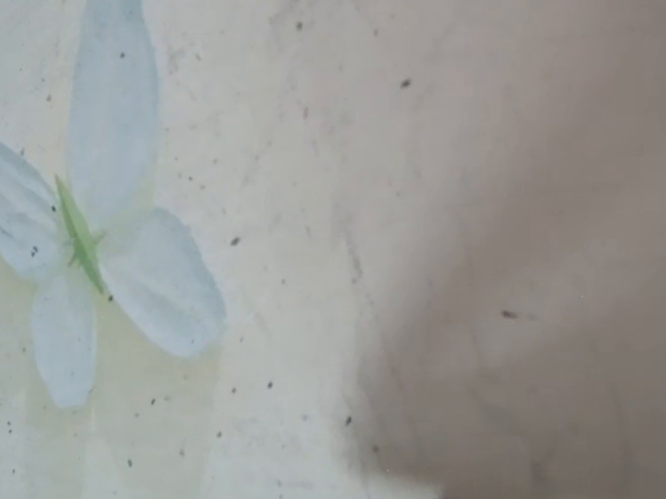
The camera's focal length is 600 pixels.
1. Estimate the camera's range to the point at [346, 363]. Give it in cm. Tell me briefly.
The point at [346, 363] lies at roughly 10.6 cm from the camera.
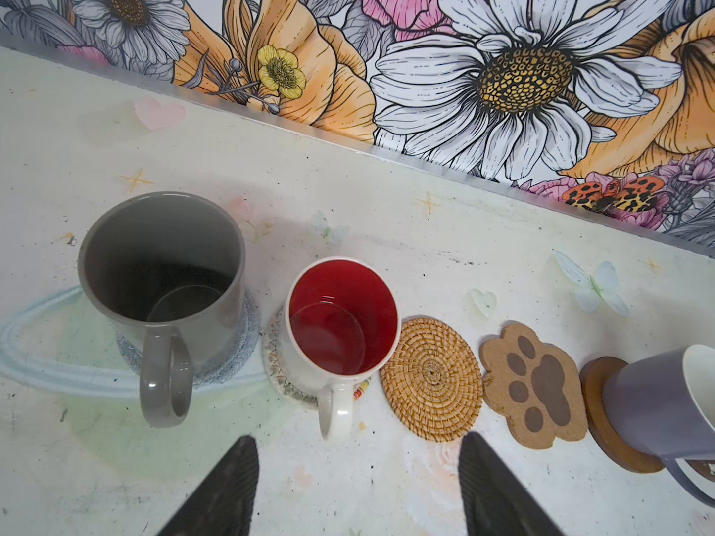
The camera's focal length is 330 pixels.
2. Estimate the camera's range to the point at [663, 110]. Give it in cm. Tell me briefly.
The point at [663, 110] lies at roughly 40.7 cm from the camera.
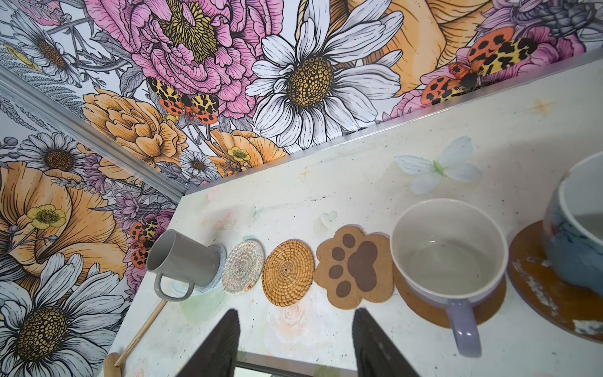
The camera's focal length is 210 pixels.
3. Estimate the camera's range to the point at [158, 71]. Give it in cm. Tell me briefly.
The point at [158, 71] lies at roughly 44.4 cm from the camera.
